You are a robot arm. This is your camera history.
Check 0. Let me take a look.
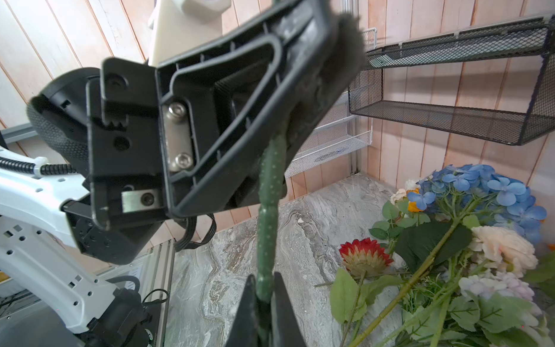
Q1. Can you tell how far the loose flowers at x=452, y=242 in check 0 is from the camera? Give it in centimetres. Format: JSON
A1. {"estimate_cm": 38.5}

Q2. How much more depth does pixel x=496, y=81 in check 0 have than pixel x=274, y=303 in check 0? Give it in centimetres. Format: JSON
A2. {"estimate_cm": 33.2}

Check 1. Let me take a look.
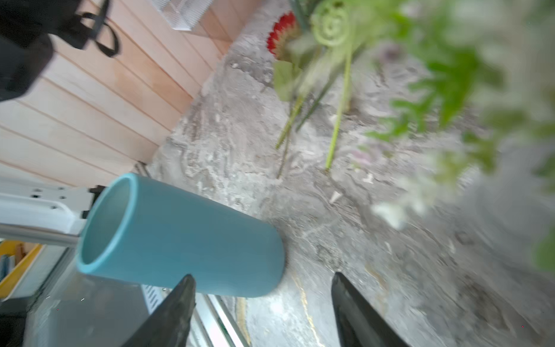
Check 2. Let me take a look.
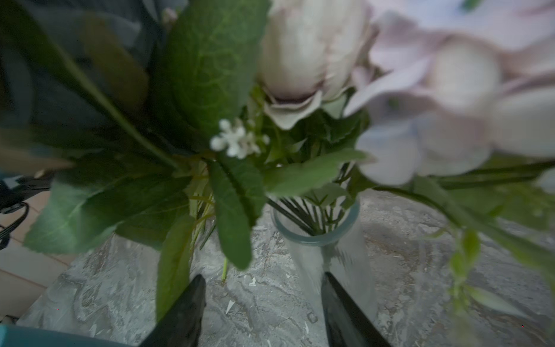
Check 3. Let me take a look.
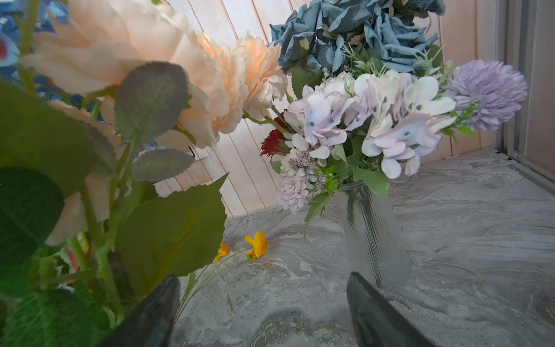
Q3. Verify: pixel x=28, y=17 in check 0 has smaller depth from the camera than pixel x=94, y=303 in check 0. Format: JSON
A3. {"estimate": false}

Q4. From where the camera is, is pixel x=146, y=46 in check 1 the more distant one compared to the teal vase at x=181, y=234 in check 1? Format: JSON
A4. {"estimate": true}

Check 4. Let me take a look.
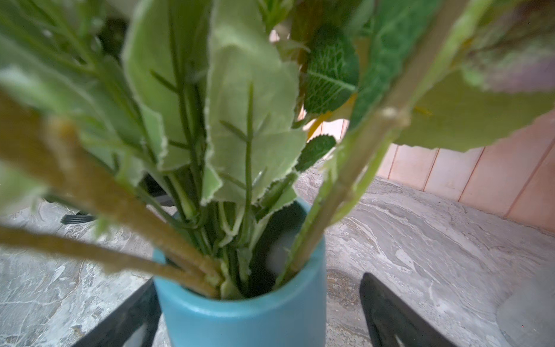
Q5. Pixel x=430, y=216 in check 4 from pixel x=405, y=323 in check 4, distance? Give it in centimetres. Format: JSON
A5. {"estimate_cm": 42.6}

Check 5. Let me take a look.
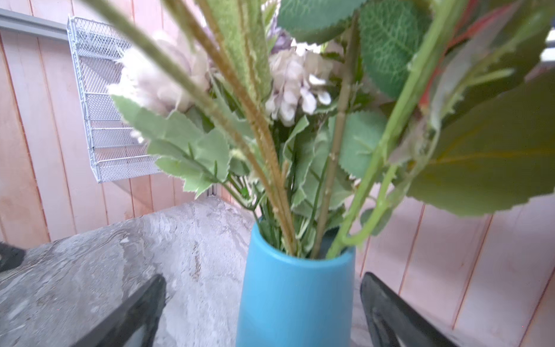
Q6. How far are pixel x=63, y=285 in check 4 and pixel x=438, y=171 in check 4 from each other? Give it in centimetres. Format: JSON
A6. {"estimate_cm": 74.2}

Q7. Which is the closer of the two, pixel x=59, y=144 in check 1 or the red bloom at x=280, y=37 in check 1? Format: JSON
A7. {"estimate": "red bloom at x=280, y=37 in check 1"}

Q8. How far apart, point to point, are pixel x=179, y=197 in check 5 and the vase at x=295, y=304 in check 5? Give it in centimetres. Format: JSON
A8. {"estimate_cm": 68.4}

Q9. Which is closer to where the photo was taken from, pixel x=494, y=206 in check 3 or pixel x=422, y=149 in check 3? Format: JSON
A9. {"estimate": "pixel x=422, y=149 in check 3"}

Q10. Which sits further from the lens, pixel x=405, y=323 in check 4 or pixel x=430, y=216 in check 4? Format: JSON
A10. {"estimate": "pixel x=430, y=216 in check 4"}

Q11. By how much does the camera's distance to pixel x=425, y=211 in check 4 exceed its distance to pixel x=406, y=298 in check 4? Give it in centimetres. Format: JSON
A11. {"estimate_cm": 14.3}

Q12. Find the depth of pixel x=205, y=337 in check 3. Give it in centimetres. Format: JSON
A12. {"estimate_cm": 39.4}

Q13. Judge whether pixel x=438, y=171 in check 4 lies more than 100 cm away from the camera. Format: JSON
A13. {"estimate": false}

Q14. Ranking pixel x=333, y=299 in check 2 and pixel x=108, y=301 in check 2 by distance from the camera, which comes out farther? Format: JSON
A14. {"estimate": "pixel x=108, y=301 in check 2"}

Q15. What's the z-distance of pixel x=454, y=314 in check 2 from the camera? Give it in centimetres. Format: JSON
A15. {"estimate_cm": 24.0}

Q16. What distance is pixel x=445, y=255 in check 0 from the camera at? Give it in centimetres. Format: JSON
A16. {"estimate_cm": 37.4}

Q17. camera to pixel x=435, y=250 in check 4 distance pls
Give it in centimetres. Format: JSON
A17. {"estimate_cm": 34.5}

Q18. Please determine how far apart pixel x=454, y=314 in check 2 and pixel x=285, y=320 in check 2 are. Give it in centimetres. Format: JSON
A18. {"estimate_cm": 19.5}

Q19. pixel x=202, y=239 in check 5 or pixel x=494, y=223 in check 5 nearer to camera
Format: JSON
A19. {"estimate": "pixel x=494, y=223 in check 5"}

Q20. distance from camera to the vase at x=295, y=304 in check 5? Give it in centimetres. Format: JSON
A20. {"estimate_cm": 11.4}

